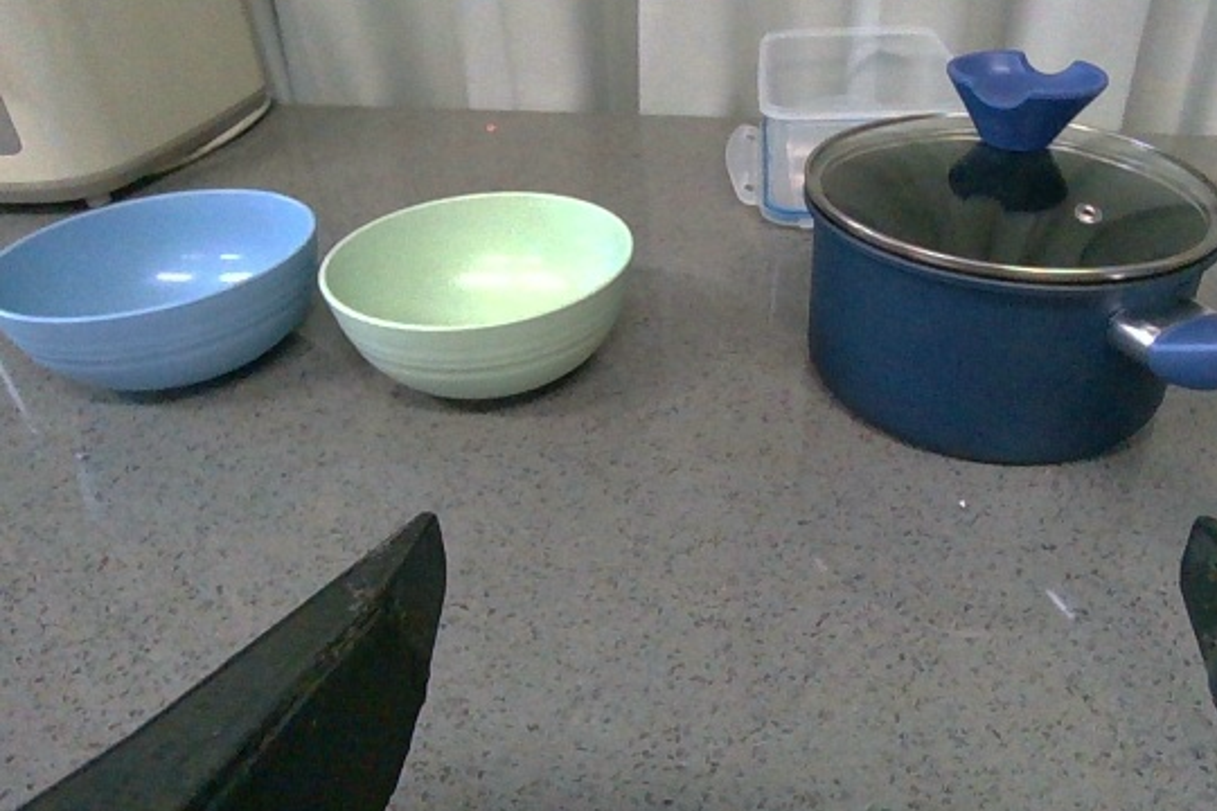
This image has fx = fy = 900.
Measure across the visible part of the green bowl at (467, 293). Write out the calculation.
True span ≈ 12.1 cm
Edges: (323, 295), (620, 295)
Apparent span = 620 − 323 = 297 px
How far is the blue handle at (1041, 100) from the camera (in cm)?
33.0
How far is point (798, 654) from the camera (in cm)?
27.3
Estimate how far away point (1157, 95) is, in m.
0.725
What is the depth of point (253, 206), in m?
0.449
